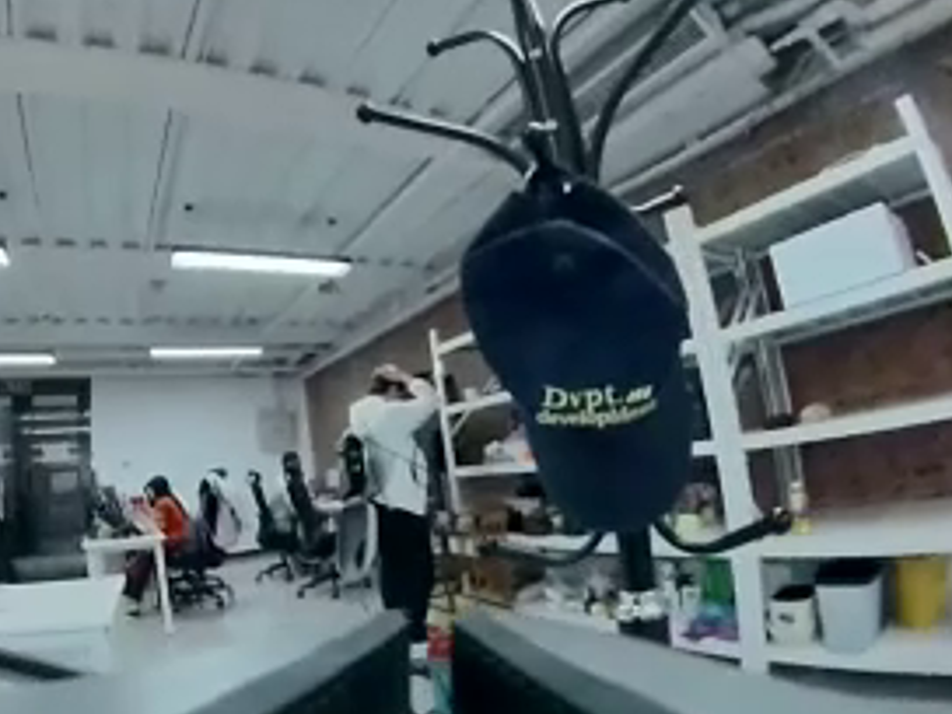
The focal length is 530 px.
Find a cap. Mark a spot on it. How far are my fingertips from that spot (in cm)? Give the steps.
Where the fingertips would meet: pixel (398, 602), depth ≈ 10.7 cm
Cap: pixel (572, 292), depth ≈ 35.2 cm
Ahead = object depth − fingertip depth = 35.2 − 10.7 = 24.5 cm
Right of the fingertips ≈ 10.4 cm
Down from the fingertips ≈ -9.5 cm
Total distance = √(ahead² + right² + down²) = √(24.5² + 10.4² + (-9.5)²) = 28.3 cm
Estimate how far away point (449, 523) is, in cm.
310.5
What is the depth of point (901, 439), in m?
1.78
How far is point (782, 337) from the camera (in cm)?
220.8
